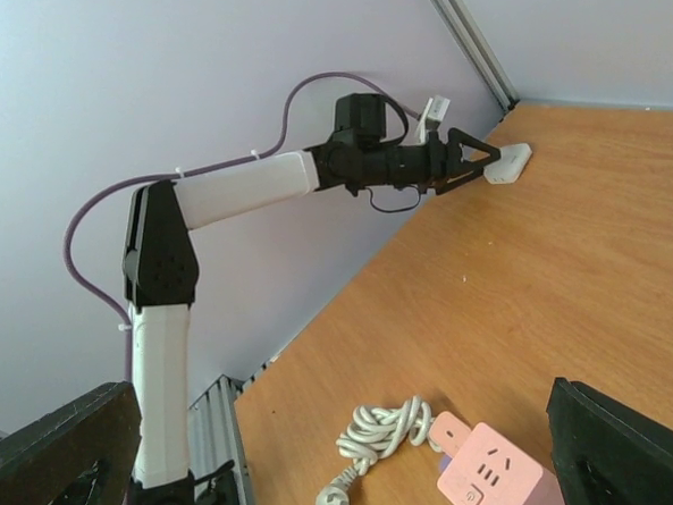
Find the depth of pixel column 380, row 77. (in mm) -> 727 mm
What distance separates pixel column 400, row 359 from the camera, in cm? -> 56.4 cm
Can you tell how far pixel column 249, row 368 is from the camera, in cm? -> 84.2 cm
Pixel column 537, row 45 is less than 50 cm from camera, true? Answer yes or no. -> no
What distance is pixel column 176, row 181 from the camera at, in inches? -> 18.4 in
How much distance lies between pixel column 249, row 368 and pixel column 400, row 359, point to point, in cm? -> 37.9 cm
